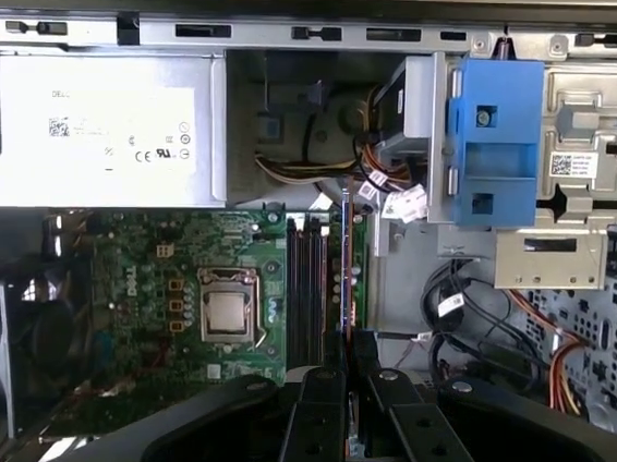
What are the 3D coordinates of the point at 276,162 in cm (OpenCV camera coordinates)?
(-2.6, -5.6, 35.4)

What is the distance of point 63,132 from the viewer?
222 mm

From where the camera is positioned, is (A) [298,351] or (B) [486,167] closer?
(B) [486,167]

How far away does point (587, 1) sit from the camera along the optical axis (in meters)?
0.202

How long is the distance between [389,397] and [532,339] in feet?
1.062

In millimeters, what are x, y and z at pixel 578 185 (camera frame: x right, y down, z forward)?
(142, -24, 223)

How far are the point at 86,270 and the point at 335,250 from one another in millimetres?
195

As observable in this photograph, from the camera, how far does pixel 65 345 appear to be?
0.964 feet

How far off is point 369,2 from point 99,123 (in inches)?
5.79

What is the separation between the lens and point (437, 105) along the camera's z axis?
215 mm

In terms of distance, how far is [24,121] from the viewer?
221 mm

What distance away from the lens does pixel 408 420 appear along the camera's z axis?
0.092 meters

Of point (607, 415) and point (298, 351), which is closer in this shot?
point (607, 415)

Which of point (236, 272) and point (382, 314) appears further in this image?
point (382, 314)

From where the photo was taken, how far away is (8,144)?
0.222m

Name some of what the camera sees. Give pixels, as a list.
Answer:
- ram [346, 263]

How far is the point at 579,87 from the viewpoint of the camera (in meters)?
0.218

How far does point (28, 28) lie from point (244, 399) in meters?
0.210
